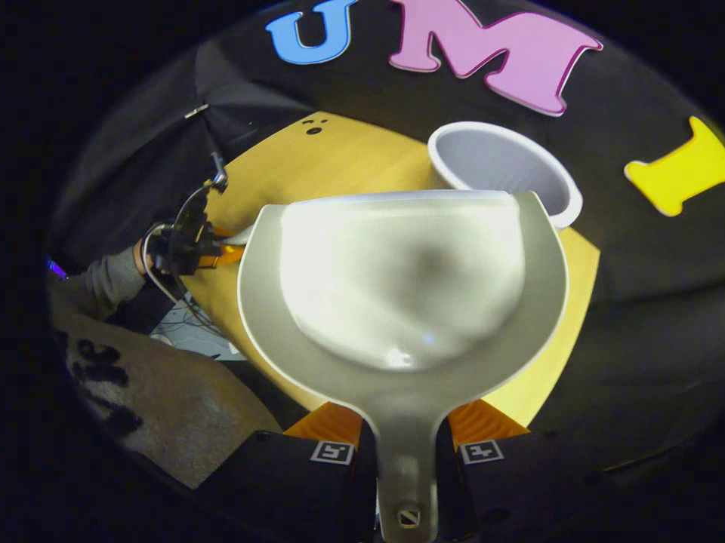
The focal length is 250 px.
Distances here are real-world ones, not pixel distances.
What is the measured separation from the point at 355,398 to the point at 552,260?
5.79 inches

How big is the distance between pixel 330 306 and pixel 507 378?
0.122 metres

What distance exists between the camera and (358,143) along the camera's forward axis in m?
0.629

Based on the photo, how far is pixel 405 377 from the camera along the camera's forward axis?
0.129m

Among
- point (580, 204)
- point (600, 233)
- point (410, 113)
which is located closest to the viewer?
point (580, 204)

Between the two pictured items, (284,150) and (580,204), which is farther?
(284,150)

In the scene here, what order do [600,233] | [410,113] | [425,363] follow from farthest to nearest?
[410,113] > [600,233] > [425,363]

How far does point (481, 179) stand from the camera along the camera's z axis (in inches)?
15.46

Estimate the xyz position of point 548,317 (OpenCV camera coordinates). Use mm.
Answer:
(100, 29, 101)

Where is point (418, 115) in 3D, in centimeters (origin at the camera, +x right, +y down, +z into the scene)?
(12.3, -47.5, 50.3)

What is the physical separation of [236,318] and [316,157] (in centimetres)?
51.2

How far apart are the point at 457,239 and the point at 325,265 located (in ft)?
0.315

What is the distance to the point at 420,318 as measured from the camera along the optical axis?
0.495ft

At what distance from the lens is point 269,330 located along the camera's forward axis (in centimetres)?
13.8

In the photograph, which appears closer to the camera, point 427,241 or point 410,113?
point 427,241

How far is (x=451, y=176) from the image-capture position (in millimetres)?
251

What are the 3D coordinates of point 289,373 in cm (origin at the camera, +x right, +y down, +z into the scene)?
(-4.1, 6.0, 11.4)

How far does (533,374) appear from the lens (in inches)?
13.08

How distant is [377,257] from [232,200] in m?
0.589

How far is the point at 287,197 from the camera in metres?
0.550

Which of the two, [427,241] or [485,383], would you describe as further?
[427,241]

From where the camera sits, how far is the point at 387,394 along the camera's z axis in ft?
0.367
